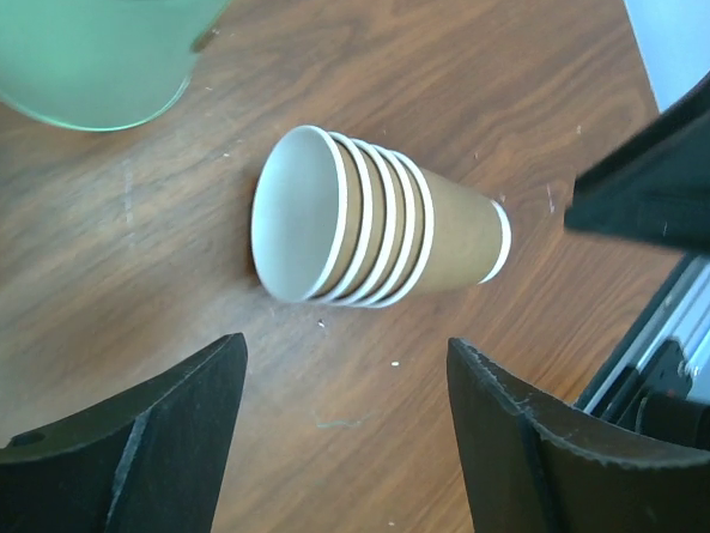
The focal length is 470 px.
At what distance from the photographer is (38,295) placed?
0.734 feet

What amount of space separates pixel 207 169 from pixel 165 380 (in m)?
0.182

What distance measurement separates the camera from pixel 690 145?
17.7 centimetres

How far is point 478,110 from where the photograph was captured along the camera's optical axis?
1.208 ft

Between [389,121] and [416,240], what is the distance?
0.131 m

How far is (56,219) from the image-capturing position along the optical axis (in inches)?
8.97

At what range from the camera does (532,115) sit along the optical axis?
0.401 meters

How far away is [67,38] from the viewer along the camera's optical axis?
5.70 inches

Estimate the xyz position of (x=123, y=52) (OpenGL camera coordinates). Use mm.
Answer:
(-77, 71, -156)

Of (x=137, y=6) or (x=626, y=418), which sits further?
(x=626, y=418)

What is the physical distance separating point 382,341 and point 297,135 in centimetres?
15.3

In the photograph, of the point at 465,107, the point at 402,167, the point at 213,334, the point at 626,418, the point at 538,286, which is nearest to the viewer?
the point at 402,167

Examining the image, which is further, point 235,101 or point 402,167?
point 235,101

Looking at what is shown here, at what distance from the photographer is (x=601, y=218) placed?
20.5cm

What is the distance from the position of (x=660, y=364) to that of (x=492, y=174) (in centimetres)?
30.3

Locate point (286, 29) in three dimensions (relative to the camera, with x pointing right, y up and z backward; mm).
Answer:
(-42, 146, -288)

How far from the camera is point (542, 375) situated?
0.404 meters

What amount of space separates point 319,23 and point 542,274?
0.272 metres

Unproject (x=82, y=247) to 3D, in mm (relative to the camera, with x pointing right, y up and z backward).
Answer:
(-135, 9, -233)

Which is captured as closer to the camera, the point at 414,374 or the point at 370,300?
the point at 370,300

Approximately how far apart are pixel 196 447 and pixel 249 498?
19.2 centimetres

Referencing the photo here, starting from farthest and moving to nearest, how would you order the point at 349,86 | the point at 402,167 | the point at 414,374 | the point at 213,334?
the point at 414,374 → the point at 349,86 → the point at 213,334 → the point at 402,167

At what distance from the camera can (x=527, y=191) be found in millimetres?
397
